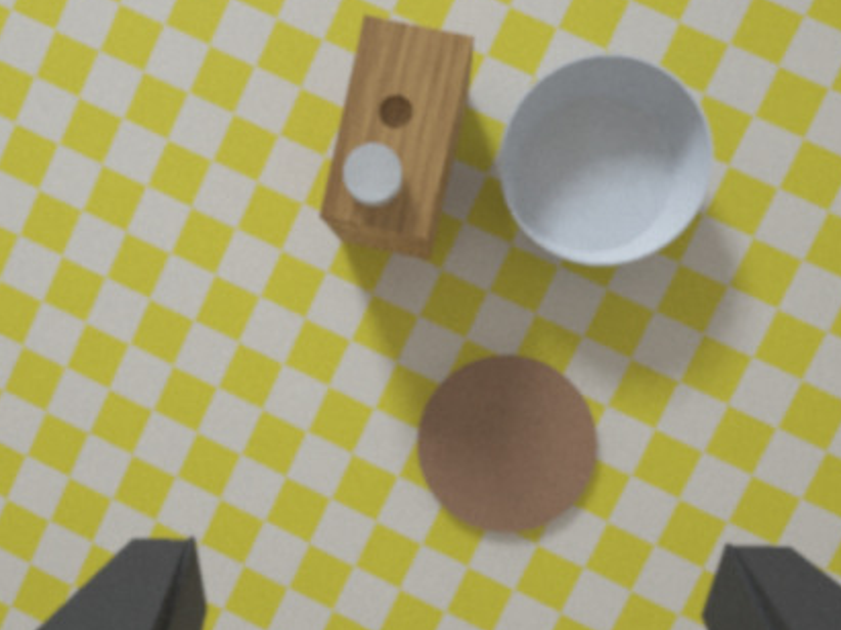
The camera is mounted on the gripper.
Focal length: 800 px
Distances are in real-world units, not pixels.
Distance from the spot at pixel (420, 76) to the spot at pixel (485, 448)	174 mm
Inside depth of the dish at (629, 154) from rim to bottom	28 mm
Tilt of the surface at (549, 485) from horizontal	0 degrees
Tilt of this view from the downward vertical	4 degrees
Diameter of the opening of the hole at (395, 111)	14 mm
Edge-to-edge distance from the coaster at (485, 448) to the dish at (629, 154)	51 mm
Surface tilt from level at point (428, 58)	0 degrees
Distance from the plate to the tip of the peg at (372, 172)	10 mm
